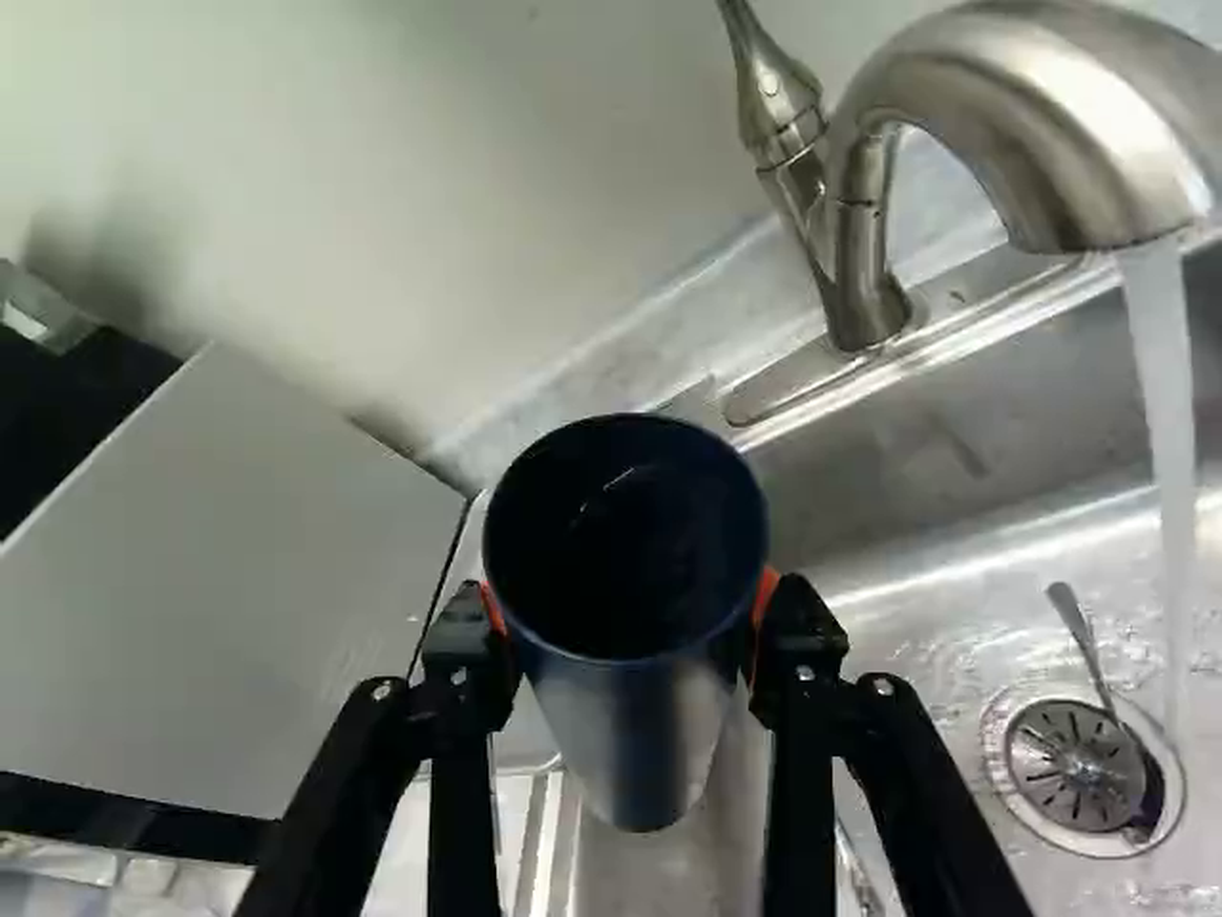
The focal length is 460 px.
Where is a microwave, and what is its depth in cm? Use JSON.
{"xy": [231, 591], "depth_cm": 35.4}
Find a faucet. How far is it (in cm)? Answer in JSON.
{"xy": [1030, 119], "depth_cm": 10.4}
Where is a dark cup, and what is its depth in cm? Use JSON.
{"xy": [631, 721], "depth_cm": 10.8}
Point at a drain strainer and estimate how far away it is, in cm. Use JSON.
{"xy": [1074, 765], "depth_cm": 31.1}
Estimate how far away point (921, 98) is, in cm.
13.0
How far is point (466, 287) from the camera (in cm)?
44.7
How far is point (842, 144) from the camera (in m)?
0.189
